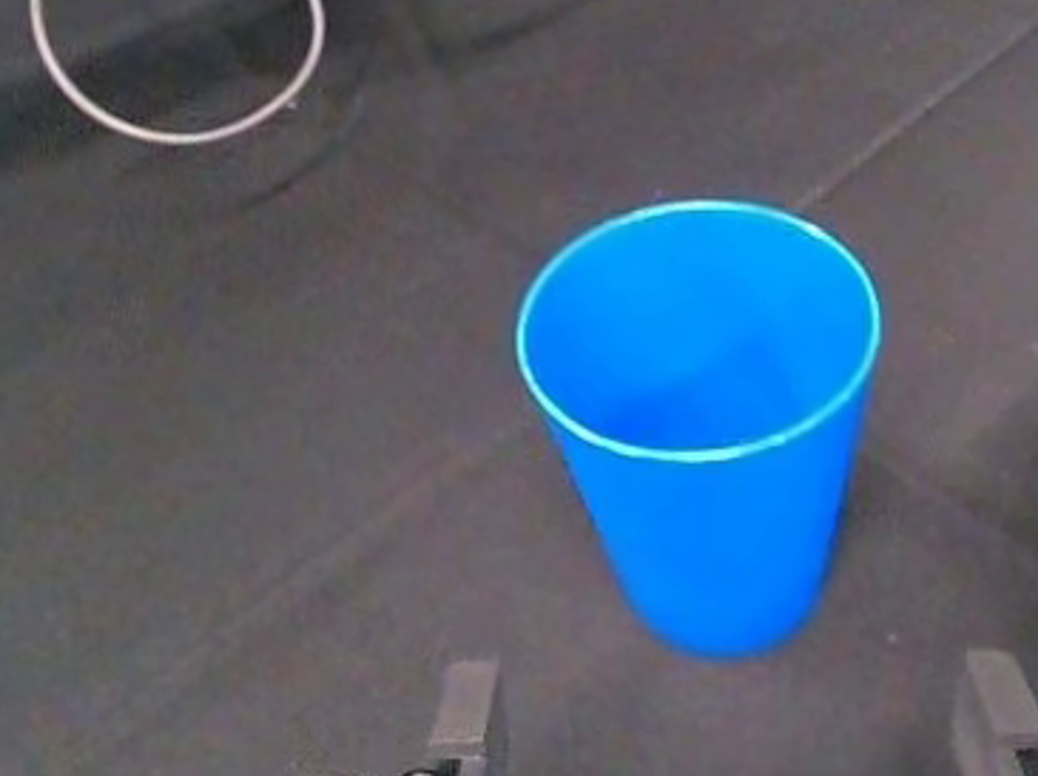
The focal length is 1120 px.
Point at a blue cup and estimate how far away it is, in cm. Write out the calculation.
Pixel: (701, 416)
Edges: (639, 614), (727, 202)
Size in the image = √((727 - 639)² + (614 - 202)²) = 421 px
Real size ≈ 8.8 cm
Depth = focal length × real size / size in the image = 1120 × 8.8 / 421 = 23.4 cm
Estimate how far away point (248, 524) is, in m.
0.280
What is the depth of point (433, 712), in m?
0.239
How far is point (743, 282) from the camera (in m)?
0.227
